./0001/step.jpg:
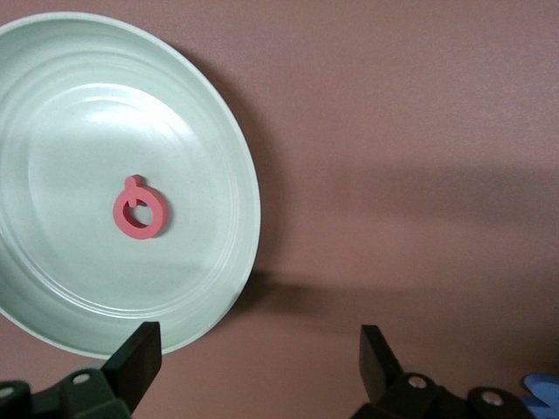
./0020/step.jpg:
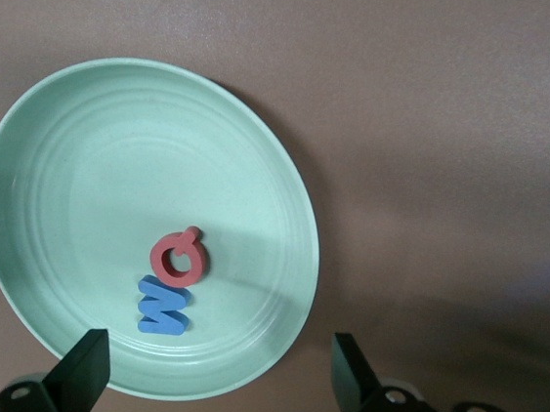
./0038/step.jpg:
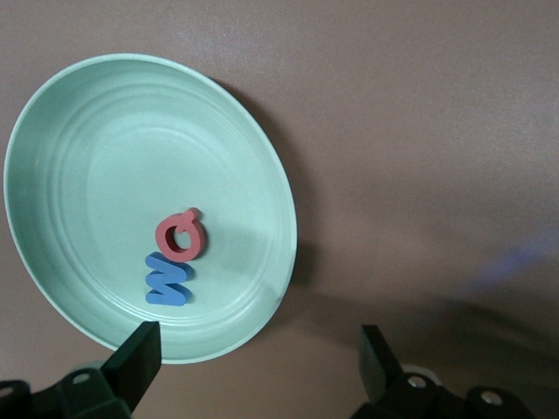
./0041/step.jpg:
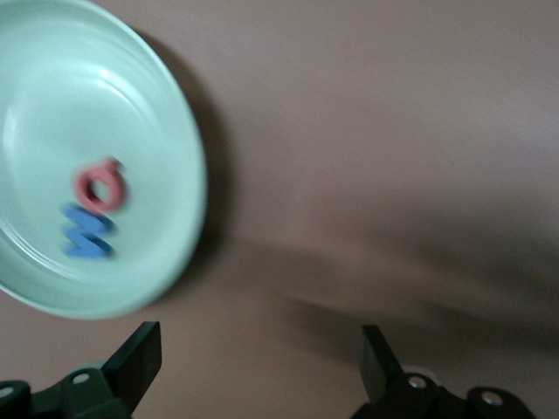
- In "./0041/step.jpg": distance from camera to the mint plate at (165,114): 20.7 centimeters
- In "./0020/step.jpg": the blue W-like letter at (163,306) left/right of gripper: left
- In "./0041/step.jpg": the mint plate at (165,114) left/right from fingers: left: 6.1 centimeters
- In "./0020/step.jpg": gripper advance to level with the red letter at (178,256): 5.8 centimeters
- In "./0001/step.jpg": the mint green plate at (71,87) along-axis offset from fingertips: 4.4 centimeters
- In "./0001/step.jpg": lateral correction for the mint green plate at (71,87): left: 11.4 centimeters
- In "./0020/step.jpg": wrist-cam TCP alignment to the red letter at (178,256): left: 2.9 centimeters / up: 2.9 centimeters
